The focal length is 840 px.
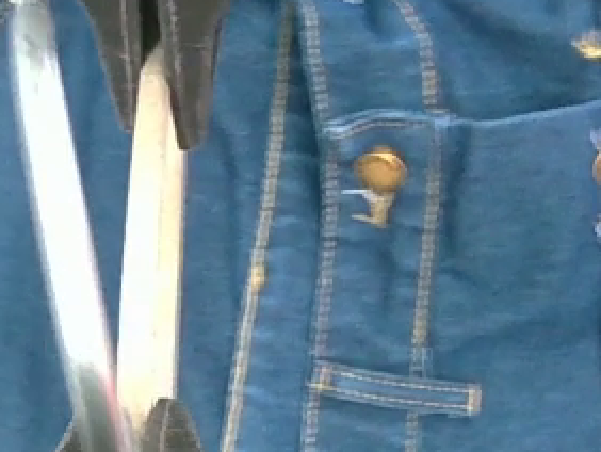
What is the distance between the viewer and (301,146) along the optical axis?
323mm

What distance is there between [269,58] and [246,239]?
0.070 metres

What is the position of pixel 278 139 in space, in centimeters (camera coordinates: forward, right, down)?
(32.6, -0.9, -3.2)

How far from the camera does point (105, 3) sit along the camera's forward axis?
0.462 ft

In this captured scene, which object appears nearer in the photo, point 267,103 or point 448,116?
point 448,116

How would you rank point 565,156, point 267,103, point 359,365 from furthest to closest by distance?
point 267,103 → point 359,365 → point 565,156

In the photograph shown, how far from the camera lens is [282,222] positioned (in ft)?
1.046

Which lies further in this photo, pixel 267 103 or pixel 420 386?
pixel 267 103

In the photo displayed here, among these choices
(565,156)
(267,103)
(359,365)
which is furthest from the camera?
(267,103)

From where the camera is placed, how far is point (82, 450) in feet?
0.353

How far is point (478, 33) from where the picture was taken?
0.287 meters

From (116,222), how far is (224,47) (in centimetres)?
8.1

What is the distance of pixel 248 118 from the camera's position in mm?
330

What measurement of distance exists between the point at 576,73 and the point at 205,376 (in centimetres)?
16.7

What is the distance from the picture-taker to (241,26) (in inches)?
13.14

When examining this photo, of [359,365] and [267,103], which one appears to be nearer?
[359,365]

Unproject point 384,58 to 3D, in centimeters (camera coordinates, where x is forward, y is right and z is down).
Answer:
(28.4, 2.6, -5.3)

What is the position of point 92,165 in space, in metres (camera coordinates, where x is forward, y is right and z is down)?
(0.343, -0.086, -0.025)

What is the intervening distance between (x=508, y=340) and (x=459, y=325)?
0.059 ft

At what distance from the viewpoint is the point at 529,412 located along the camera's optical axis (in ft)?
1.006

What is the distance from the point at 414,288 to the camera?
0.308m

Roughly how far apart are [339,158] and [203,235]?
68mm

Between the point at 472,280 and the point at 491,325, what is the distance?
18 mm
